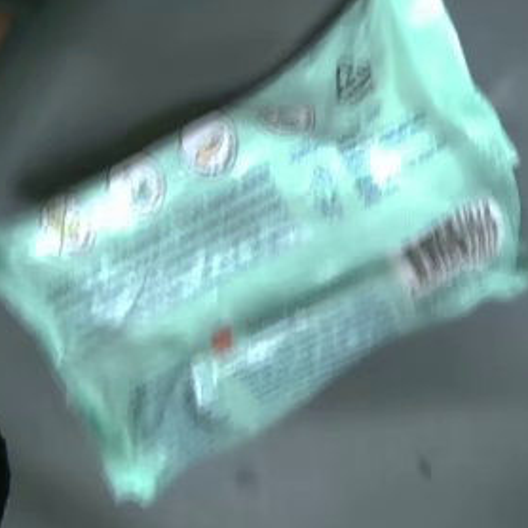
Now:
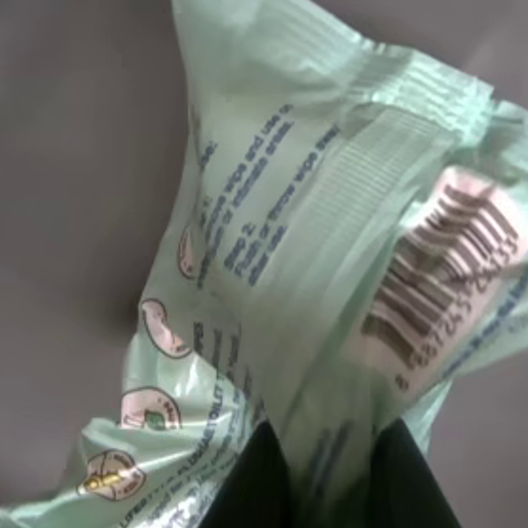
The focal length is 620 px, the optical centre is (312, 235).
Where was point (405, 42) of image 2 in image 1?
hidden
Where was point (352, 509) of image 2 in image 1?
on the gripper
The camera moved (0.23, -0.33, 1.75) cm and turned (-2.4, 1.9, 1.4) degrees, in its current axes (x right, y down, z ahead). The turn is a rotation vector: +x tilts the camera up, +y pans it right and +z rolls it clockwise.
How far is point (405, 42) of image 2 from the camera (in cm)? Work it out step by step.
Same point in image 1: hidden, so can't triangulate
Depth ~ 13.9 cm
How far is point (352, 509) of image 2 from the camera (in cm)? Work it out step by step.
Same point in image 1: it moves with the camera, so can't triangulate
Depth ~ 6.8 cm
